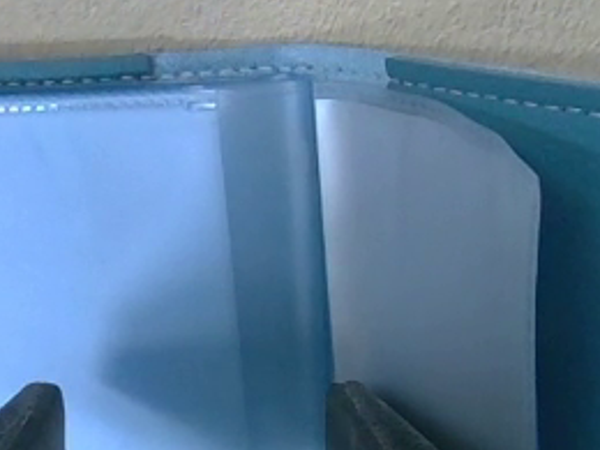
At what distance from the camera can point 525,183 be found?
5.28 inches

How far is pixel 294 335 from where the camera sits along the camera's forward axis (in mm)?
157

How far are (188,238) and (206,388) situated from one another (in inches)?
1.01

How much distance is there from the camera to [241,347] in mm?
158

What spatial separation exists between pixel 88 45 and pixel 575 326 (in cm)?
8.2

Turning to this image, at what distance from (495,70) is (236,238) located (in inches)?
1.74

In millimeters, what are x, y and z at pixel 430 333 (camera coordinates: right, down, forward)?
(18, 16, 146)

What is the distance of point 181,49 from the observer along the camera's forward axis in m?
0.152

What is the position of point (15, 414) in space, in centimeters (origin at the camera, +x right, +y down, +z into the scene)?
(-3.7, 2.4, 12.4)

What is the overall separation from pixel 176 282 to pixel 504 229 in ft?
0.168

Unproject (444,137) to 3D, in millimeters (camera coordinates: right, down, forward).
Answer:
(19, -12, 139)

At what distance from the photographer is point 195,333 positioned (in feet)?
0.520

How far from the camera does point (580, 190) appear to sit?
0.445ft

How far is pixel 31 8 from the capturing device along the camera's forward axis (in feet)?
0.507

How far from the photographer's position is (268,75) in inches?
5.87

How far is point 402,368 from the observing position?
0.489 ft

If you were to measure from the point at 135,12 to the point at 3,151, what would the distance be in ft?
0.098
